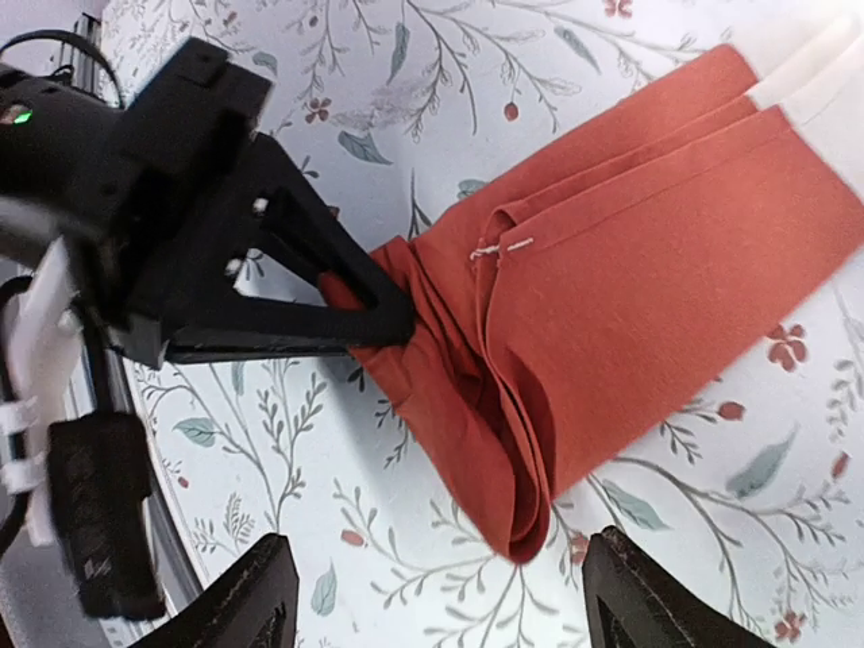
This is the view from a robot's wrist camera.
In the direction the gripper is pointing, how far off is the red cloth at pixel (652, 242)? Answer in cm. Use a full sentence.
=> The red cloth lies ahead of the gripper tips, along the gripper axis, by 6.8 cm.
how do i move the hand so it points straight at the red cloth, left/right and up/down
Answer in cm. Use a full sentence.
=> The in-plane displacement between the gripper axis and the red cloth amounts to 6.8 cm right and 5.3 cm up.
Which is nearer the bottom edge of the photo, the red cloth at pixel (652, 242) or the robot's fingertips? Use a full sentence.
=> The robot's fingertips are closer to the bottom edge than the red cloth at pixel (652, 242).
